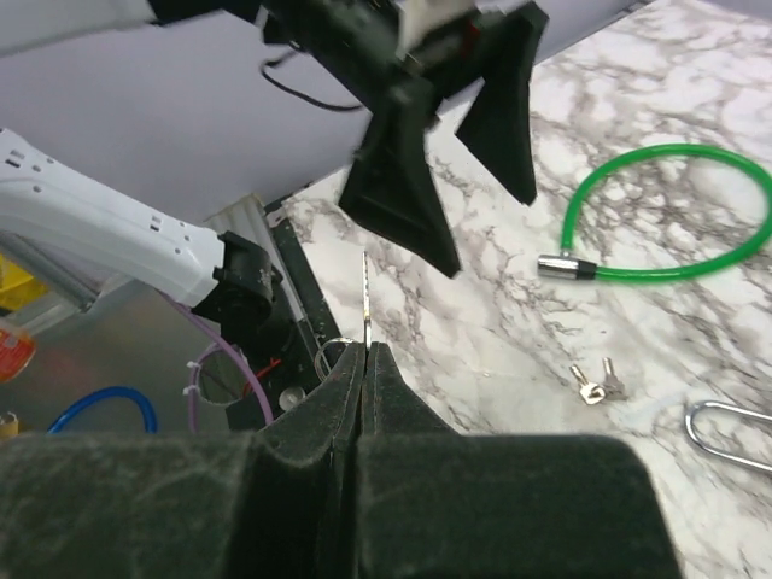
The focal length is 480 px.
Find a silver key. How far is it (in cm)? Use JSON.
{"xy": [591, 391], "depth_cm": 42.7}
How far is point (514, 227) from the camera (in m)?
0.56
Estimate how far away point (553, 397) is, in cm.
43.7
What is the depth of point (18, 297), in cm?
78.2
